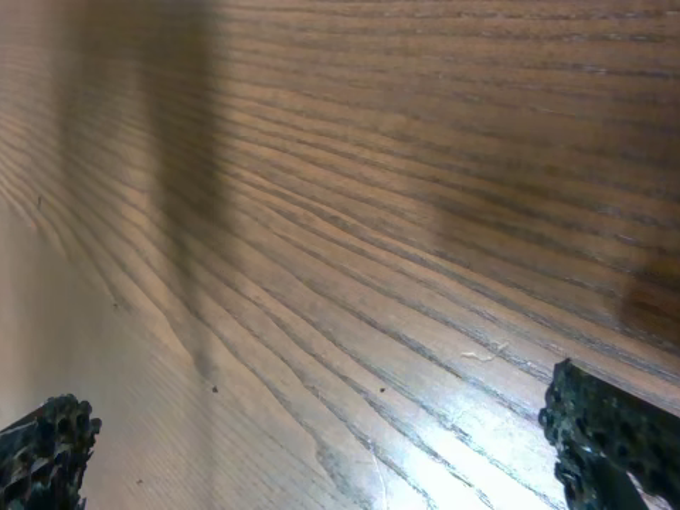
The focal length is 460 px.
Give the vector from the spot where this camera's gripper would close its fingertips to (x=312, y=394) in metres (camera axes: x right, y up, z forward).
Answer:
(-0.002, -0.020, 0.083)

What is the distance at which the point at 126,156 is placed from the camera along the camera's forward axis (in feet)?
0.87

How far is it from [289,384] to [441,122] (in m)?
0.11

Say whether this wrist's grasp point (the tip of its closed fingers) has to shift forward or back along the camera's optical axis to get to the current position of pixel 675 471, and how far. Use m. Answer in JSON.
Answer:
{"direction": "back", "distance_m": 0.027}

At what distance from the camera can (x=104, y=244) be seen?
0.28m

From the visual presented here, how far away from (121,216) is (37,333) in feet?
0.52

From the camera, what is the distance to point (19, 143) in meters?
0.38

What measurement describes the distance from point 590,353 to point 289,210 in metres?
0.11

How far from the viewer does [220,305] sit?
0.691 feet

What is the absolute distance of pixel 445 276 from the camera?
147mm

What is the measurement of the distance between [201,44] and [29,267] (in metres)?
0.26

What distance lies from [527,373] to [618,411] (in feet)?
0.17

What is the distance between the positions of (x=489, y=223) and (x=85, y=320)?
0.27m

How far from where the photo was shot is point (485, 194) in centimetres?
14.0

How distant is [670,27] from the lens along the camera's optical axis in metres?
0.12

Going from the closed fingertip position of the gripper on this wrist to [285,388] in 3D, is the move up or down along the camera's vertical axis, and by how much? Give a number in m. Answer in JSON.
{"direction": "down", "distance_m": 0.020}

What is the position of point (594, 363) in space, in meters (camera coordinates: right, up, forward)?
(0.065, -0.028, 0.123)

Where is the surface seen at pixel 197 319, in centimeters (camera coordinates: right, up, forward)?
(-7.0, -3.2, 22.1)

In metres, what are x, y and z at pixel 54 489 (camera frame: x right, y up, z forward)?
(-0.054, -0.045, 0.082)

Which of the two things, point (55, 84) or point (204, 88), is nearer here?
point (204, 88)

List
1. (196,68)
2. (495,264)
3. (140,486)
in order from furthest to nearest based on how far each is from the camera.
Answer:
(140,486)
(196,68)
(495,264)

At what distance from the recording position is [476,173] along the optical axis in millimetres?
142

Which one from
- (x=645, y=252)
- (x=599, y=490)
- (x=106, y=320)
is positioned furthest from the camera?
(x=106, y=320)

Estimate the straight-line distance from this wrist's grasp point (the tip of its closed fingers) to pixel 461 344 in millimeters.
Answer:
67

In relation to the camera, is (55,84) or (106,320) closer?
(106,320)

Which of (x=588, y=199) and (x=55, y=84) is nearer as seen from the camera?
(x=588, y=199)

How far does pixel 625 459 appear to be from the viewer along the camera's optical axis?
0.239ft
